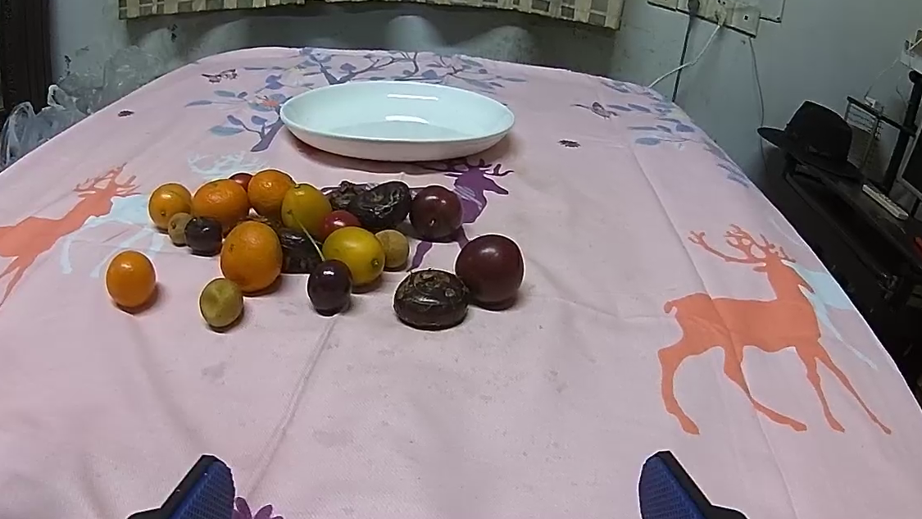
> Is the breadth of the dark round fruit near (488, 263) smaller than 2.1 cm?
No
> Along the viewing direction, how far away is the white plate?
56.9 cm
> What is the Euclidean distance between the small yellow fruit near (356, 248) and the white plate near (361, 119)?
33.7 cm
